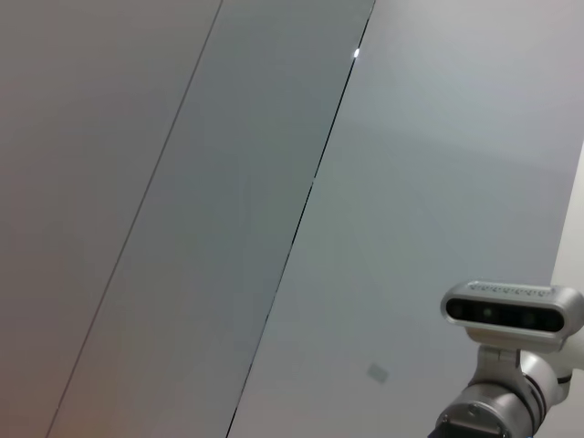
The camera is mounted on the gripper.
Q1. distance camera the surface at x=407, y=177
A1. 36.5 inches

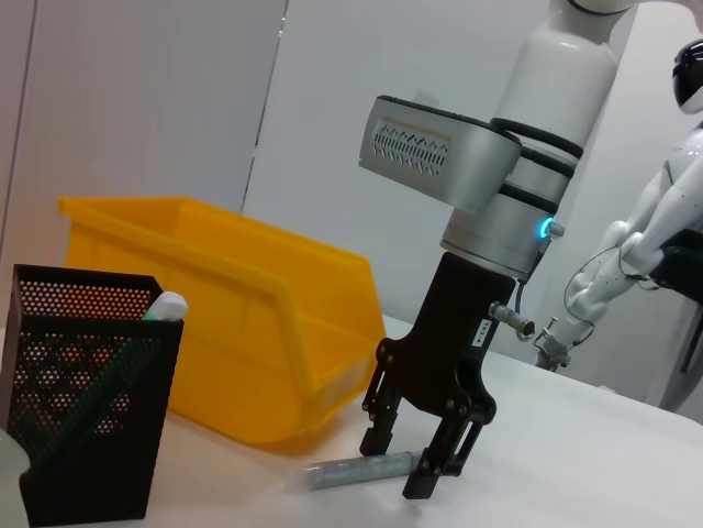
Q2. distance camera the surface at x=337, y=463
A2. 17.0 inches

